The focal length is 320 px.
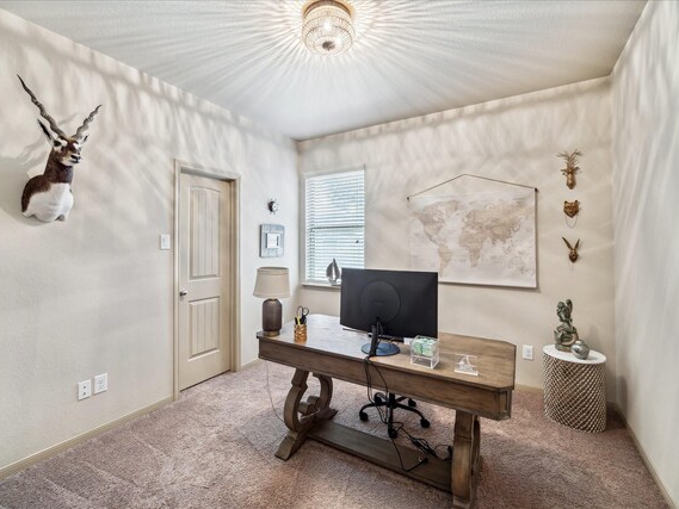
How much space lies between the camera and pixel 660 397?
1.88 meters

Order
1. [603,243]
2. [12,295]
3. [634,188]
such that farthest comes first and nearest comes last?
[603,243], [634,188], [12,295]

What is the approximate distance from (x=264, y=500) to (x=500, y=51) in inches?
126

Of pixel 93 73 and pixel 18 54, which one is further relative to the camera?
pixel 93 73

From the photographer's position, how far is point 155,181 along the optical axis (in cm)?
266

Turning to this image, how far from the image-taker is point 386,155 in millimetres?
3707

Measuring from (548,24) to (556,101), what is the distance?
3.42ft

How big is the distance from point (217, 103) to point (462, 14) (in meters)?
2.26

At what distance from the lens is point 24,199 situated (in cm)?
190

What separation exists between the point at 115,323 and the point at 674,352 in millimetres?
3493

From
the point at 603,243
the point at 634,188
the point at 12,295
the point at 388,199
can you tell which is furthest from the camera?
the point at 388,199

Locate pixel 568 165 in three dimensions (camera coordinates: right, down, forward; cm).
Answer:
(197, -77, 285)

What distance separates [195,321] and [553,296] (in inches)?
130

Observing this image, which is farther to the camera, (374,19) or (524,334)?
(524,334)

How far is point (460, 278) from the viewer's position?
328cm

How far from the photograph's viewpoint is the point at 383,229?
146 inches

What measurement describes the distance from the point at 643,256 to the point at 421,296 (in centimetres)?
156

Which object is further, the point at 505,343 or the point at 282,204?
the point at 282,204

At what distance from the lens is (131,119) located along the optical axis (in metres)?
2.50

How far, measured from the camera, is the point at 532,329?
299 cm

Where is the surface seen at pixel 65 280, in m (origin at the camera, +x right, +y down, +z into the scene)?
(-1.85, 0.18, 2.11)

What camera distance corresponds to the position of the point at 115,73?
239 centimetres

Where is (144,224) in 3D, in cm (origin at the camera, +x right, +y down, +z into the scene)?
(-160, -25, 259)
